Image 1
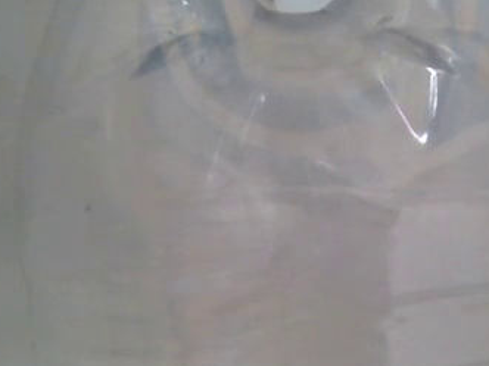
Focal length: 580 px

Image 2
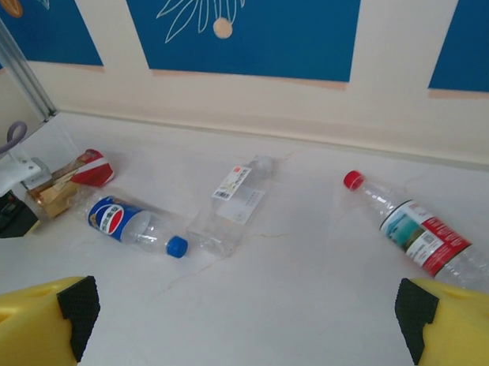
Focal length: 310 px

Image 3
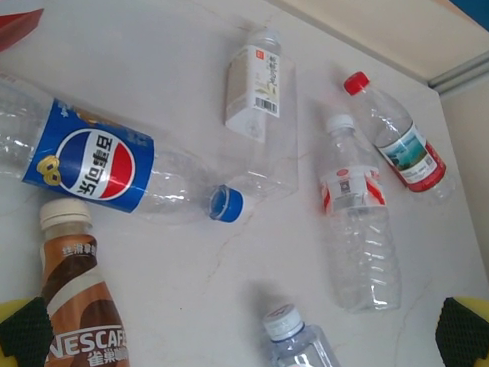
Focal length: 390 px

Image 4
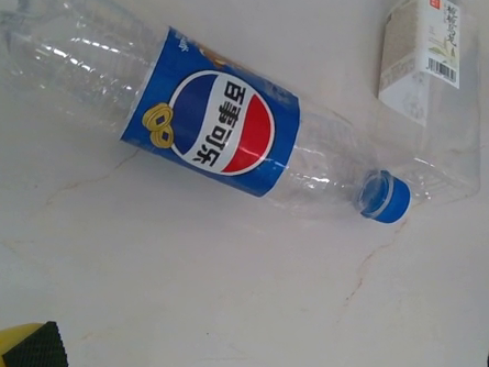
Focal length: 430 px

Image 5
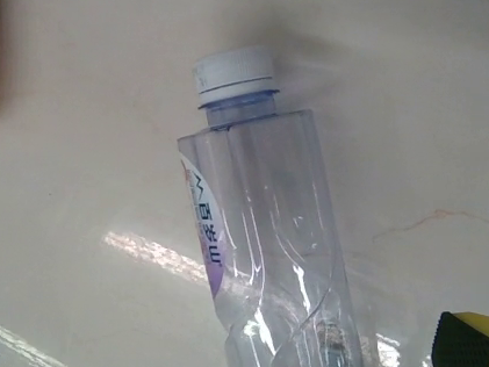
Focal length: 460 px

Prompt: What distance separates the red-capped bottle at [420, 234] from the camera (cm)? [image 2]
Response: 40 cm.

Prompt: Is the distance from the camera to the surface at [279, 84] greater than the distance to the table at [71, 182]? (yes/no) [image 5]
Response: No.

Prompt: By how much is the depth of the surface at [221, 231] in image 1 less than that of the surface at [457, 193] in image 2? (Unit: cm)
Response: 30 cm.

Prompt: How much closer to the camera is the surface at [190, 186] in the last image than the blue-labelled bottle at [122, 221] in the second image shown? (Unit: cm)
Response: 30 cm.

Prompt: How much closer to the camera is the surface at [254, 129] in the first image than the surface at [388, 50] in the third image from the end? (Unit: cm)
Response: 49 cm.

